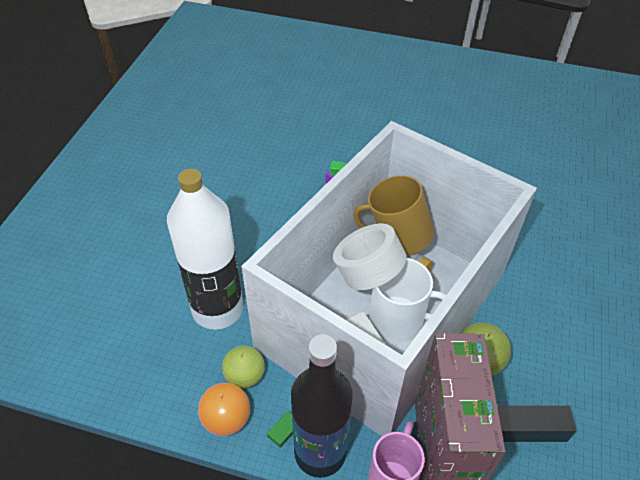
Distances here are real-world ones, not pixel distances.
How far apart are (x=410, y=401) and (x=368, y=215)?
1.173ft

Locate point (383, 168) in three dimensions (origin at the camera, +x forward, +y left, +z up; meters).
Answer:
(1.078, -0.110, 0.123)

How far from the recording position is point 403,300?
1.07 meters

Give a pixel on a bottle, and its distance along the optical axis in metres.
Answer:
[321, 411], 0.732 metres

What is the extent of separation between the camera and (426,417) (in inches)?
33.47

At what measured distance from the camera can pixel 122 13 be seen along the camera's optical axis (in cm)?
223.6

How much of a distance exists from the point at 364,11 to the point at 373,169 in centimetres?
231.7

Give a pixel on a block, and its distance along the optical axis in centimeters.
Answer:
[536,423], 89.6 centimeters

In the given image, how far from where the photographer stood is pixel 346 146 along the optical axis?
1.33m

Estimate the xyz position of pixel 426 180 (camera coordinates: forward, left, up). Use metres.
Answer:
(1.062, -0.181, 0.101)

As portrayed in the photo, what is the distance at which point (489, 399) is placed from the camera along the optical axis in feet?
2.42

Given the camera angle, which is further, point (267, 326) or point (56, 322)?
point (56, 322)

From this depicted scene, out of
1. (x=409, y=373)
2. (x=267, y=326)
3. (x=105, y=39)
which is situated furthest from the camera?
(x=105, y=39)

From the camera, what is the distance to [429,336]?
2.555 ft

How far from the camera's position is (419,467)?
2.670 ft

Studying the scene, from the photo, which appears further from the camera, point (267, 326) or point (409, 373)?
point (267, 326)

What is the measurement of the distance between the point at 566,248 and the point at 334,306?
1.479 ft

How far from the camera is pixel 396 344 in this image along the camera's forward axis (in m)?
1.02

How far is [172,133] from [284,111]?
0.25 m
